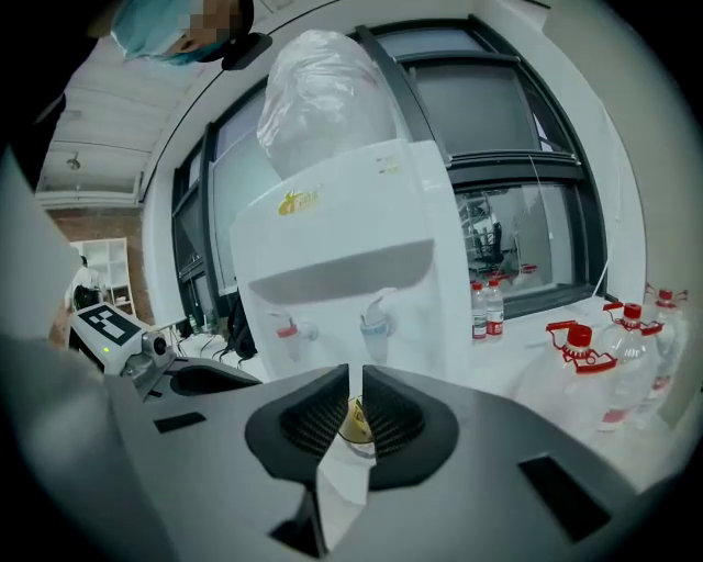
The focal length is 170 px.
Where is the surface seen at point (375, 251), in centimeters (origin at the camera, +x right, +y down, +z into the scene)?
(2.1, -3.0, 15.9)

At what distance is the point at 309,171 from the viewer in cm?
16.3

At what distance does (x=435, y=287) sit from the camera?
0.155 metres

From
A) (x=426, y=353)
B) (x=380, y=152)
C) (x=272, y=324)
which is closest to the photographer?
(x=380, y=152)

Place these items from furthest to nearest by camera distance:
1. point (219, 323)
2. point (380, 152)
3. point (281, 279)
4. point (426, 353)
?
point (219, 323), point (281, 279), point (426, 353), point (380, 152)

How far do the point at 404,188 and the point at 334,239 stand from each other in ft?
0.280

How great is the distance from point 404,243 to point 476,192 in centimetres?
82.1

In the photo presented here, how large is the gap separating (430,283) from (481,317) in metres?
0.514

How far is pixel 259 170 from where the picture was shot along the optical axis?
0.980 metres

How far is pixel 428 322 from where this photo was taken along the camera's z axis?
182 millimetres

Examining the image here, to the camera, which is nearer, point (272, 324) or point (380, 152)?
point (380, 152)

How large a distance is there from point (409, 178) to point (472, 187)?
0.755 meters

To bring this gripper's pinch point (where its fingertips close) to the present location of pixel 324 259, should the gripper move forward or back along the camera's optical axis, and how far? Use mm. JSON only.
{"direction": "forward", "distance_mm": 68}

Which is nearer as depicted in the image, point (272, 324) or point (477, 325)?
point (272, 324)

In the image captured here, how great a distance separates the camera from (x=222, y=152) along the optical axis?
113.9 cm

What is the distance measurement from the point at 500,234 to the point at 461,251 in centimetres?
92.9

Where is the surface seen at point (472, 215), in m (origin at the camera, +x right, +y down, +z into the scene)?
(0.606, -0.340, 0.700)

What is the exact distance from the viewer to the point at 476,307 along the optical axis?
20.03 inches

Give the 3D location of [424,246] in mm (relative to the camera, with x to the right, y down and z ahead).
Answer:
(67, -34, 146)

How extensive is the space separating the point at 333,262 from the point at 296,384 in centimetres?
12.8

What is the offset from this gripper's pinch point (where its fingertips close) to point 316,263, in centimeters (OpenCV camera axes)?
(-3.4, -7.4, 7.4)

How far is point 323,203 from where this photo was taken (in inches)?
6.45

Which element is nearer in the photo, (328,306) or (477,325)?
(328,306)

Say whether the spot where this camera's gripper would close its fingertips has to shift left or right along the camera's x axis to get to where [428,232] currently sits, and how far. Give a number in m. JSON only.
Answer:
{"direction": "right", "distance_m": 0.075}

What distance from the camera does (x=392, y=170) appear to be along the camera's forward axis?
0.139 m

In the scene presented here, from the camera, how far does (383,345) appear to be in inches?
5.99

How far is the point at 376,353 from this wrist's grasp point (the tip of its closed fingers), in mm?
58
